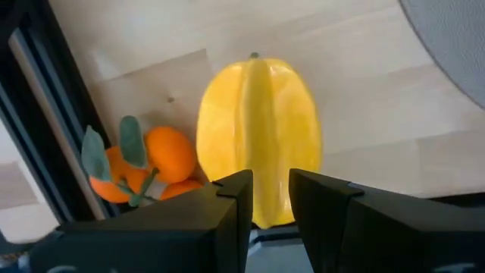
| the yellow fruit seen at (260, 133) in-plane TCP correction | left 0.002 m, then up 0.016 m |
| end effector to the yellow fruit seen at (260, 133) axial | 0.020 m |
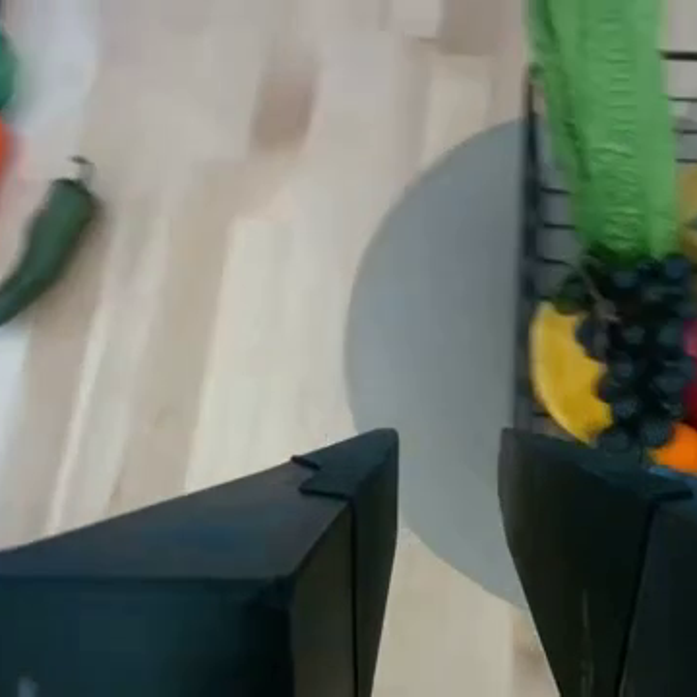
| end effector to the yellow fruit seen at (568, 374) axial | 0.267 m |
